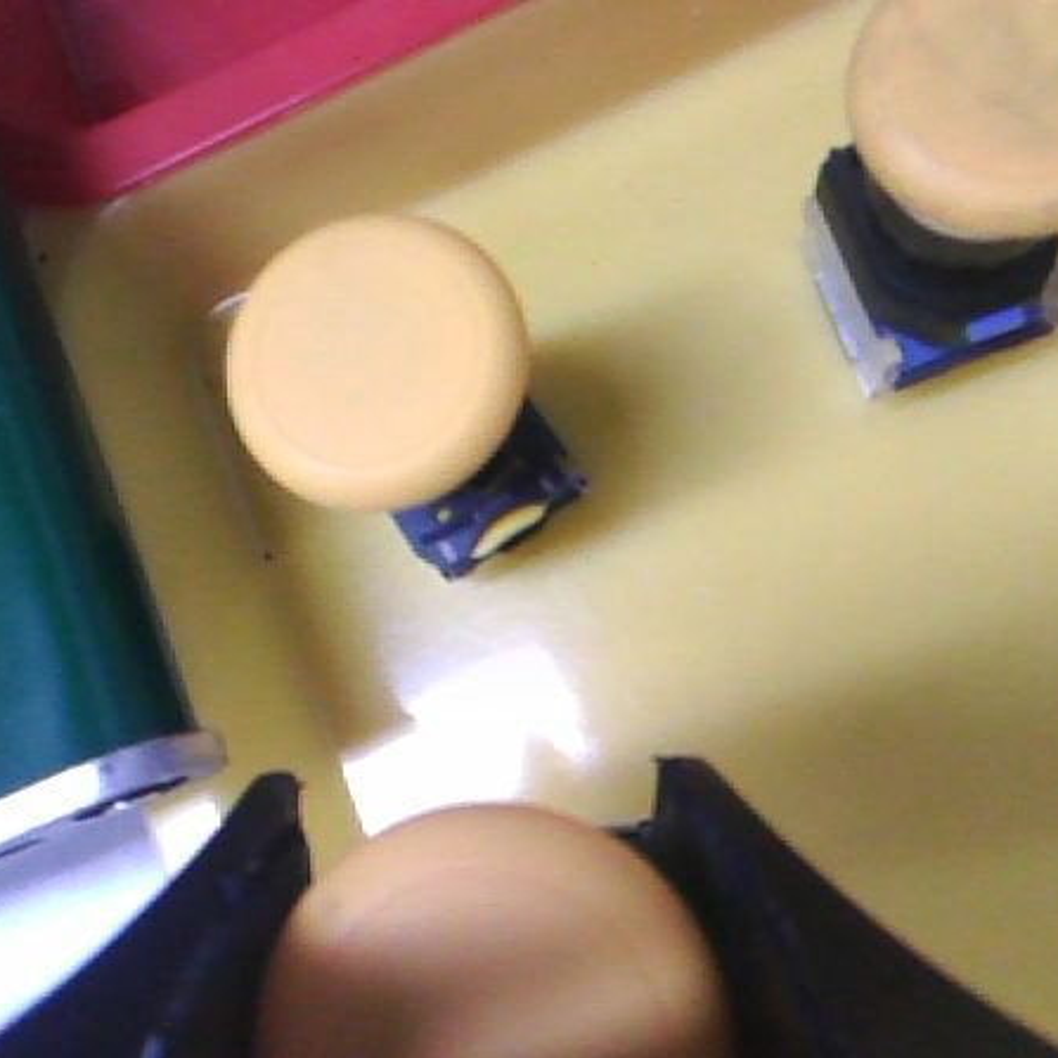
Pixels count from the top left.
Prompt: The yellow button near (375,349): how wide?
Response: 3.9 cm

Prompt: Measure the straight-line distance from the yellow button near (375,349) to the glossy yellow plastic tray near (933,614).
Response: 11.2 cm

